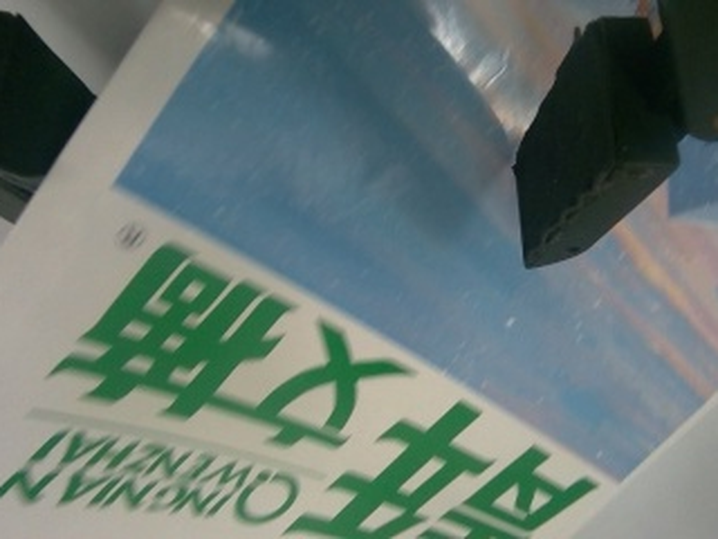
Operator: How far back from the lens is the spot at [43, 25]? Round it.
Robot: 10 centimeters.
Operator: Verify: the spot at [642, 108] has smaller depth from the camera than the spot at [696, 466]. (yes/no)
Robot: Yes.
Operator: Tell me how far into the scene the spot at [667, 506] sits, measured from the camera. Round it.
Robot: 20 centimeters.
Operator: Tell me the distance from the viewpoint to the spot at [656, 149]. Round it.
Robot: 6 centimeters.
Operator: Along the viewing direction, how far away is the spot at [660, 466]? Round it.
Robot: 19 centimeters.
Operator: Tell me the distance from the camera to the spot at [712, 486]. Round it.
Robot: 19 centimeters.
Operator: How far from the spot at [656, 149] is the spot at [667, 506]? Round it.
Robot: 20 centimeters.
